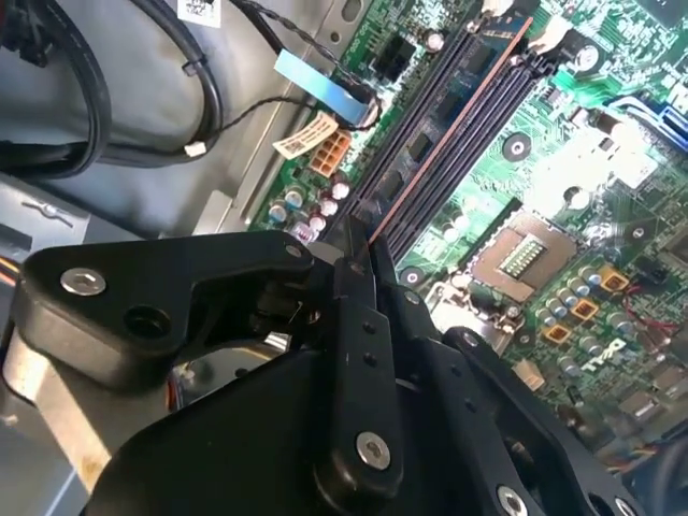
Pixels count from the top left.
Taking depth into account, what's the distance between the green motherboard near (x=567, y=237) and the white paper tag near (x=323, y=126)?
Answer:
The distance is about 0.123 m.
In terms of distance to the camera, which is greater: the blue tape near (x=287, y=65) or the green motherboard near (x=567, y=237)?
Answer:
My answer is the green motherboard.
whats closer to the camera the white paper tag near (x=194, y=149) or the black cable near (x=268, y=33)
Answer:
The black cable is nearer.
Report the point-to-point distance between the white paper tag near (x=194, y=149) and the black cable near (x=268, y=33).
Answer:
Straight line: 0.056 m.
